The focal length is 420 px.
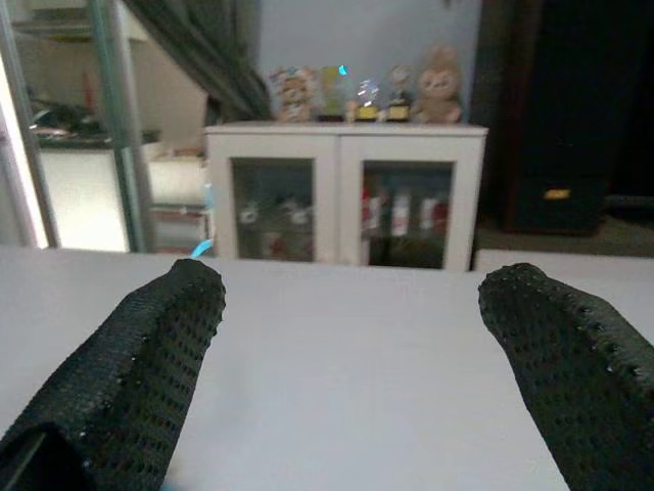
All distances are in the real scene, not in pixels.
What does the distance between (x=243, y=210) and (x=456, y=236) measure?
1.802ft

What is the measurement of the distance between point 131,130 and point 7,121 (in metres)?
0.358

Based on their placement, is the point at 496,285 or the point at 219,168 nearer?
the point at 496,285

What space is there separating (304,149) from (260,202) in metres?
0.209

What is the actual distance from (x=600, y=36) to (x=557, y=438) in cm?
99.7

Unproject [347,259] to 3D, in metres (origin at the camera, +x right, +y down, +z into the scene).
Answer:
(0.056, 0.049, 1.054)

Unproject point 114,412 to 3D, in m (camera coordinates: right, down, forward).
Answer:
(-0.031, 0.025, 0.059)

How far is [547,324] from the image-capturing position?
80 mm

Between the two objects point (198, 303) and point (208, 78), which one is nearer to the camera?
point (198, 303)

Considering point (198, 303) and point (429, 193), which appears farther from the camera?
point (429, 193)

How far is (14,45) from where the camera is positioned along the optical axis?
1.203m

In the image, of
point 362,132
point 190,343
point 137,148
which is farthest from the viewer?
point 137,148

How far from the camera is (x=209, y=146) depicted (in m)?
1.003

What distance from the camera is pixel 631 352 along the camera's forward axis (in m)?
0.064

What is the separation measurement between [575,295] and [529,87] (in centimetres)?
94.6

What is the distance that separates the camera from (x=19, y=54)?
1234mm

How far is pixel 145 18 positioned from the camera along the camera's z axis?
1135 millimetres

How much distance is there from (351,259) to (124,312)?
38.80 inches

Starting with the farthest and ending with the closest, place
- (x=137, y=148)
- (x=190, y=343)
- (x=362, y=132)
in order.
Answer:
1. (x=137, y=148)
2. (x=362, y=132)
3. (x=190, y=343)

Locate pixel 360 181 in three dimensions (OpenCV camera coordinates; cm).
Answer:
(8.3, -14.3, 100.0)

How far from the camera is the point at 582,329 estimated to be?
0.230 feet

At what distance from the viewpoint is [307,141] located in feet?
3.223

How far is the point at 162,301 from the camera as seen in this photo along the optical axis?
7.6 cm
